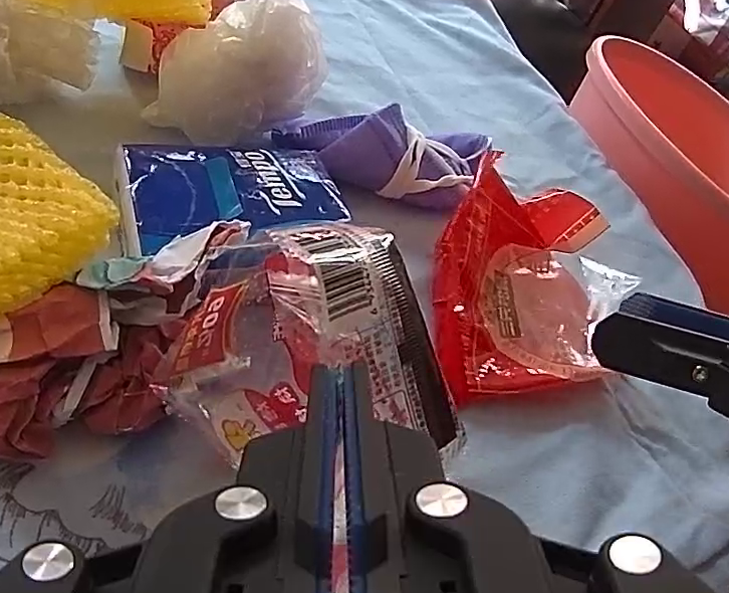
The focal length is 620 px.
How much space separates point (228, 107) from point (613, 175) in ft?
0.744

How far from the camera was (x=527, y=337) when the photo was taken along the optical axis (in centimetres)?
22.5

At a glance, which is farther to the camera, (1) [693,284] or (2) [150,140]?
(1) [693,284]

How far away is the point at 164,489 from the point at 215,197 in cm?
8.8

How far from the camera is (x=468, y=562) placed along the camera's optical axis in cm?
6.9

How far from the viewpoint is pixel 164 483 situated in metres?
0.150

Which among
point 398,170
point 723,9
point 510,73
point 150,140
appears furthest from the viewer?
point 723,9

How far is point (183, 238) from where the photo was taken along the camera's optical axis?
0.522ft

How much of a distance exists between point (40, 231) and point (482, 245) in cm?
15.3

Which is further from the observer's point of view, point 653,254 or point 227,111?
point 653,254

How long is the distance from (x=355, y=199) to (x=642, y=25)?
1.009m

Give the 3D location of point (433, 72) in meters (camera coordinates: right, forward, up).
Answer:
(0.042, 0.351, 0.132)

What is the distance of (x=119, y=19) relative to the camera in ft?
0.707

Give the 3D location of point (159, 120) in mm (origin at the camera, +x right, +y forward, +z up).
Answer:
(-82, 229, 69)

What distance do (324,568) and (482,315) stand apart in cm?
15.6

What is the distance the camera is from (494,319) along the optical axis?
0.223 meters

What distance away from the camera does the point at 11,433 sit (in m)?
0.126

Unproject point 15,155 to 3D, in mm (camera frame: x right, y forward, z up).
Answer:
(-104, 160, 40)

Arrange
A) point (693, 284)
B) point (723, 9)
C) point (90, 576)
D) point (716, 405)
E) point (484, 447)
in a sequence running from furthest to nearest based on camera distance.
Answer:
point (723, 9), point (693, 284), point (484, 447), point (716, 405), point (90, 576)

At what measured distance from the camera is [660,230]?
0.342m

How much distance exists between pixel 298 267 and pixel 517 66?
30.3 cm

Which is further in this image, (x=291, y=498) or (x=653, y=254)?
(x=653, y=254)

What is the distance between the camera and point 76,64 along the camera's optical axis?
0.206 meters
